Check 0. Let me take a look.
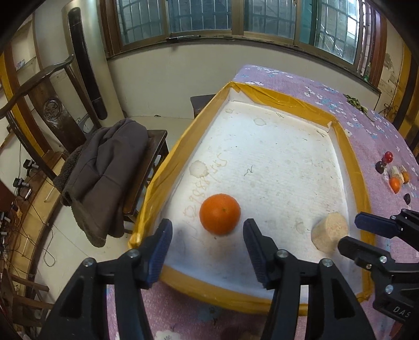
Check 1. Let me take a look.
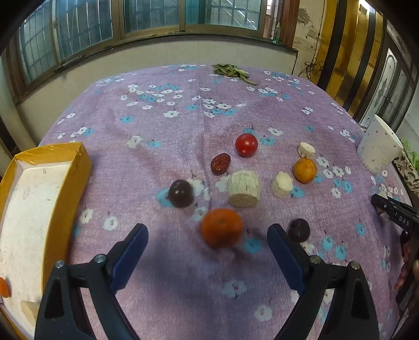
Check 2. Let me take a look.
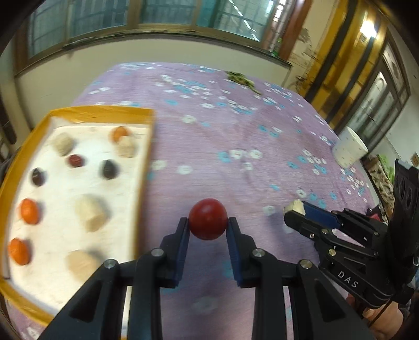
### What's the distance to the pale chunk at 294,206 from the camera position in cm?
about 15.2 cm

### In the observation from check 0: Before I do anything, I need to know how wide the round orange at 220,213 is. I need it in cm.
about 3.4 cm

